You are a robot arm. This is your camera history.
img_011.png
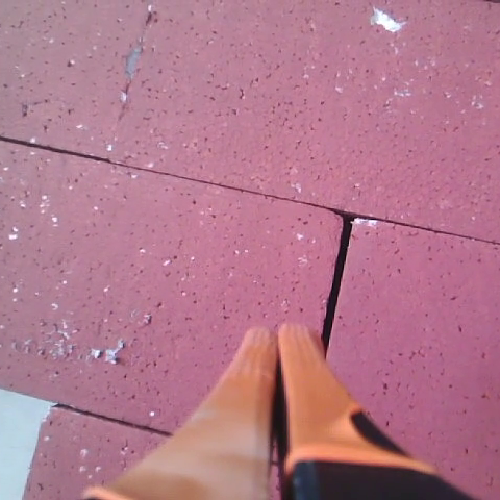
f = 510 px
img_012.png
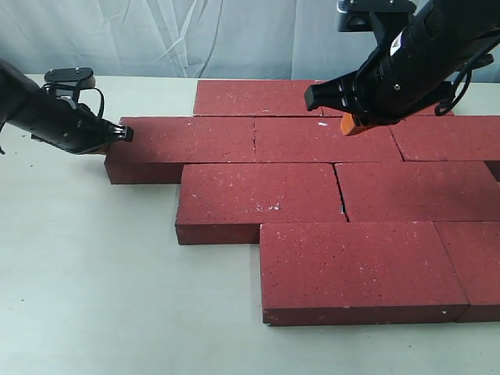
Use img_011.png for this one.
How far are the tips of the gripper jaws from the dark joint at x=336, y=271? That's about 130mm.
